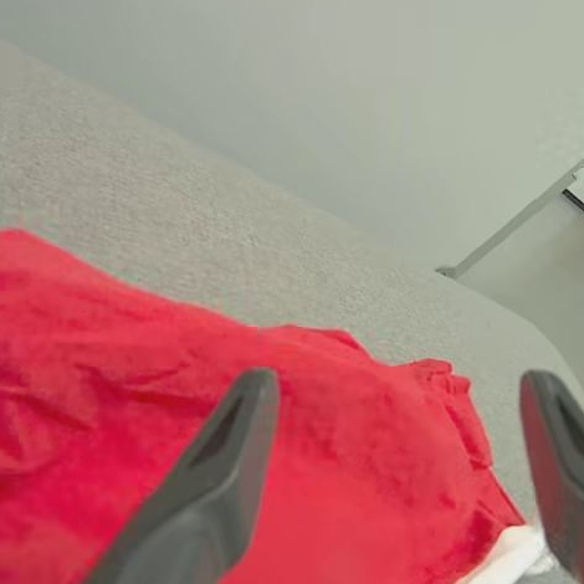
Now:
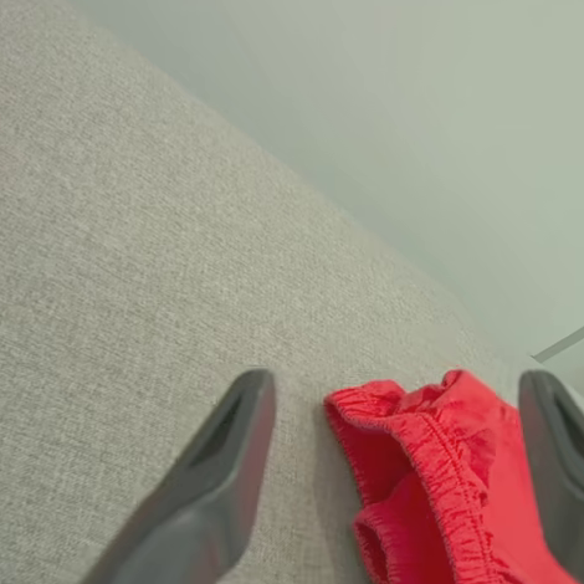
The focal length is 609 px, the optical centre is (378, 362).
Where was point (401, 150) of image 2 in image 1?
[263, 56]
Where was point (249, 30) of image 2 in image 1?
out of view
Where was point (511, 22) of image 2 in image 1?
out of view
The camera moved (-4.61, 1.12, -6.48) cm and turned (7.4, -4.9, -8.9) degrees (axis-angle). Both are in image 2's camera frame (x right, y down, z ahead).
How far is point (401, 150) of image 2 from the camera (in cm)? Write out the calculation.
Same point in image 1: (263, 56)
Lens distortion: small
With the camera's turn undone = (263, 56) rotated by (-7.4, 4.9, 8.9) degrees = (360, 142)
Parallax in x = 360 - 401 = -41 px
Pixels from centre = 360 - 378 = -18 px
Depth = (focal length * move right - pixels from centre * move ahead) / parallax = (609 * (-4.61) - (-18) * (-6.48)) / (-41) = (-2807.49 - 116.64) / (-41) = -2924.13 / (-41) = 71.3 cm
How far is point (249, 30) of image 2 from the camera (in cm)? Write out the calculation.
Same point in image 1: out of view, so can't triangulate
Depth by eye: about 59.2 cm
